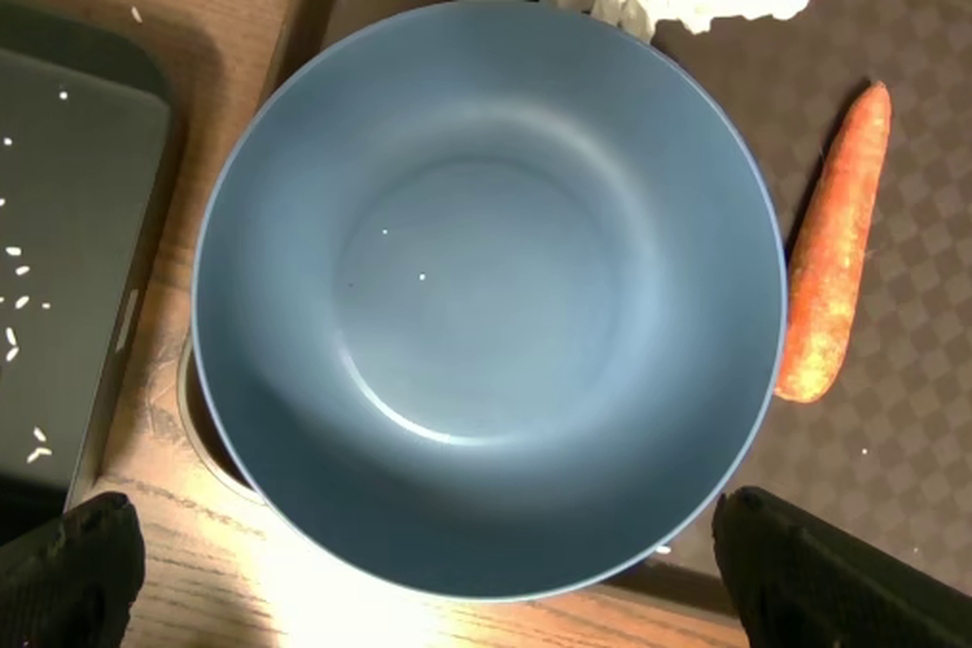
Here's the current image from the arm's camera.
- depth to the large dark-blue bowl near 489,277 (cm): 25
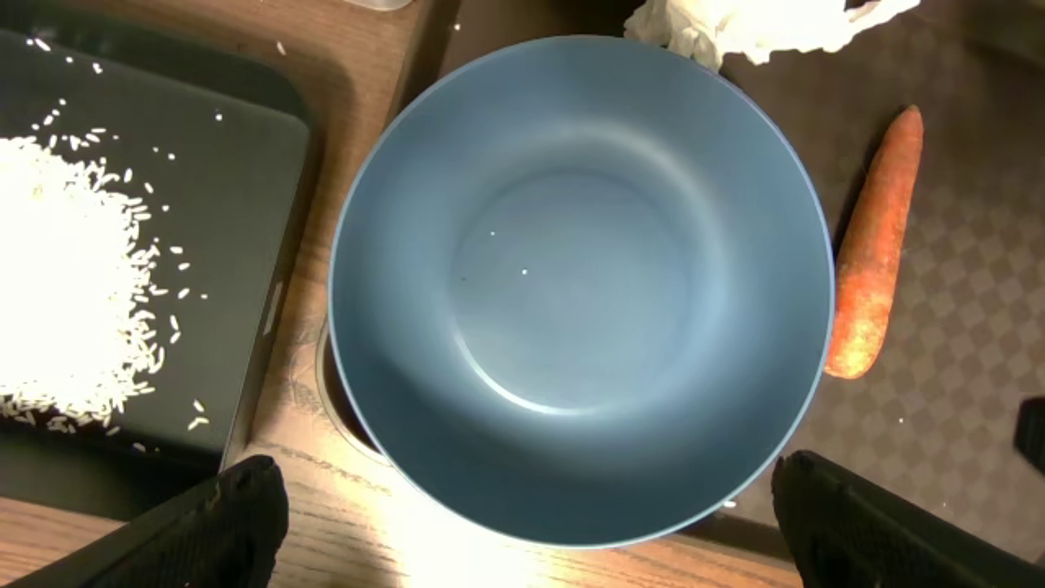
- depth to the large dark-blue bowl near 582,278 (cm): 25
